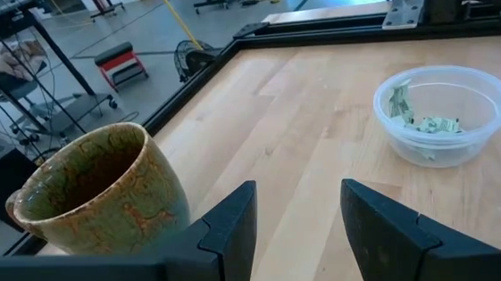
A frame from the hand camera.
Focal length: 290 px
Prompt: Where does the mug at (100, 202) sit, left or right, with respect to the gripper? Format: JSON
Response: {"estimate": "left"}

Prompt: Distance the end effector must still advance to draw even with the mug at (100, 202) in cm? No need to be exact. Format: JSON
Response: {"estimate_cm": 6}

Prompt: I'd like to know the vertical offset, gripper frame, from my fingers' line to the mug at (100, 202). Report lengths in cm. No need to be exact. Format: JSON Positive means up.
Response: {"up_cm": -4}

